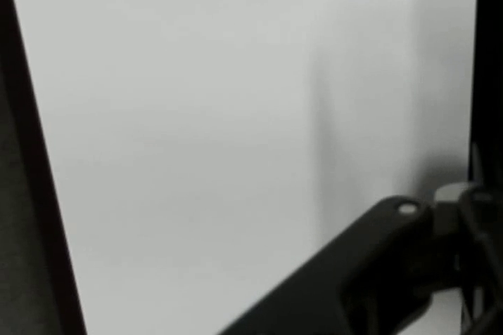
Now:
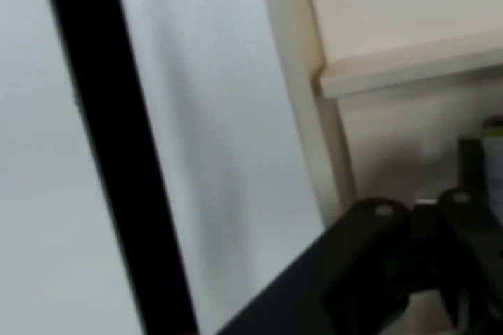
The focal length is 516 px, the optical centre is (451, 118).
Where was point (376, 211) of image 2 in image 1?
on the gripper
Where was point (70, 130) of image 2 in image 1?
out of view
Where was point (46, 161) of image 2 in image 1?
out of view
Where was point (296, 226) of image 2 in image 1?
out of view
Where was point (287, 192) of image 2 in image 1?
out of view
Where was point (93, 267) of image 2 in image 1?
out of view
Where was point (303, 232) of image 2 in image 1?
out of view
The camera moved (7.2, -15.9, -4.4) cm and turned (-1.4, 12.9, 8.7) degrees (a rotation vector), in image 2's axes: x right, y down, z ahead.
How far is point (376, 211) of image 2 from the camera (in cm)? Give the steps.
In image 1: it moves with the camera, so can't triangulate
Depth ≈ 11.7 cm
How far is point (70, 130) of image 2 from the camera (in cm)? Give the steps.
In image 1: out of view, so can't triangulate
Depth ≈ 15.7 cm
